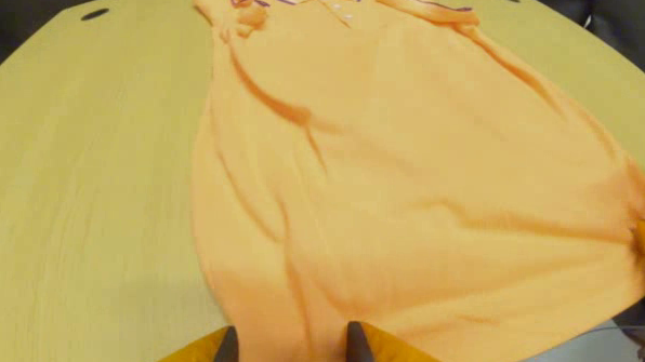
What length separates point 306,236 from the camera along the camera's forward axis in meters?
0.186

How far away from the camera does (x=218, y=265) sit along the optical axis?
0.175 m

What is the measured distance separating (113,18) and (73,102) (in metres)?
0.311

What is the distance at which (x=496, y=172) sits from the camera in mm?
230

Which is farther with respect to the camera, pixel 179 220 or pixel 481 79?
pixel 481 79

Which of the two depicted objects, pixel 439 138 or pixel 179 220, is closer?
pixel 179 220

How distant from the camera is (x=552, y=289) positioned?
17.2 cm

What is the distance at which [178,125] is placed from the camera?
259 millimetres

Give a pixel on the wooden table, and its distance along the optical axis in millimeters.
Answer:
[54,220], 188 millimeters

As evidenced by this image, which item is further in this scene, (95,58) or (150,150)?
(95,58)

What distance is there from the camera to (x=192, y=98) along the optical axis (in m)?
0.286

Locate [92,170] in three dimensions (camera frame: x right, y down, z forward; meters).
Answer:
(-0.175, -0.010, 0.223)

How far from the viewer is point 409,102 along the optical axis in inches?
11.04

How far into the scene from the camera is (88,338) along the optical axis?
13.7 cm

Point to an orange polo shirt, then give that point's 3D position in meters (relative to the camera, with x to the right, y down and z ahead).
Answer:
(400, 186), at (0.050, 0.004, 0.217)

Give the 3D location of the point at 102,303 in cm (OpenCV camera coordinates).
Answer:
(-12.2, 7.9, 15.4)

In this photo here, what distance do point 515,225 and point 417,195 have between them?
2.83 inches

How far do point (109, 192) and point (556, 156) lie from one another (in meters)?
0.354

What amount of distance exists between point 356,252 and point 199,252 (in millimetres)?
87
